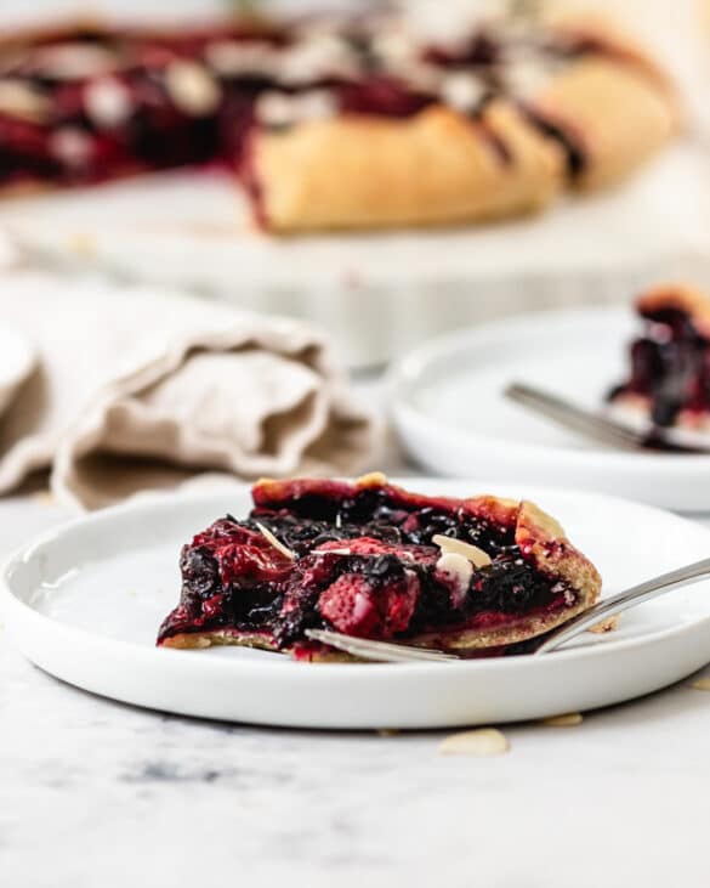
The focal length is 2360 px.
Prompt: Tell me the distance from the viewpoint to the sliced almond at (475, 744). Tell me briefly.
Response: The sliced almond at (475, 744) sits about 53.1 cm away.

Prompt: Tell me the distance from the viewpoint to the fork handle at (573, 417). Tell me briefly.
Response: The fork handle at (573, 417) sits about 79.7 cm away.

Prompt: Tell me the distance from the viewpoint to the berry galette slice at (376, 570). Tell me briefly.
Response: The berry galette slice at (376, 570) sits about 55.4 cm away.

